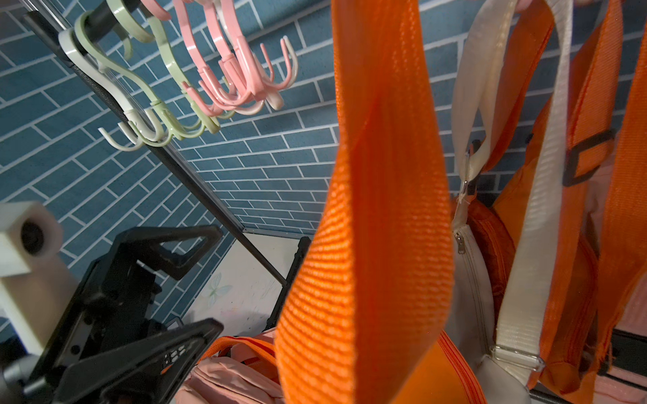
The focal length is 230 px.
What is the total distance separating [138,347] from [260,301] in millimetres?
546

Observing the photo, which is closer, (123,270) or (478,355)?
(123,270)

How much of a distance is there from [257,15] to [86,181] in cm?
56.5

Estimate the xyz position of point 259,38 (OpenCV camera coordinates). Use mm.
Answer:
(-109, -260, 371)

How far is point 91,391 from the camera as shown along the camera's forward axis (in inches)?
4.51

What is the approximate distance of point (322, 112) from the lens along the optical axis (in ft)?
1.394

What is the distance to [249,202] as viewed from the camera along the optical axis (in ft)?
2.515

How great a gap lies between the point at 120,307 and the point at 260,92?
0.186 metres

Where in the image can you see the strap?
[367,244]

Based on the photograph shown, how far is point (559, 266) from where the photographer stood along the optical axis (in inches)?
7.72

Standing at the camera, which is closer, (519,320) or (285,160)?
(519,320)

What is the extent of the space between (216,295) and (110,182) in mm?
404

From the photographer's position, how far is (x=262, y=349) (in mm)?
469

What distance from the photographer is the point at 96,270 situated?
168mm

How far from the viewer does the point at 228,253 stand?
0.825 metres

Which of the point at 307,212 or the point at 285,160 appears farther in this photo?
the point at 307,212

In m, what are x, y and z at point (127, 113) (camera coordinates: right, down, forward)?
(-0.260, -0.117, 0.296)

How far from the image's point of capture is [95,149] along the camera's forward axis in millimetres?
564
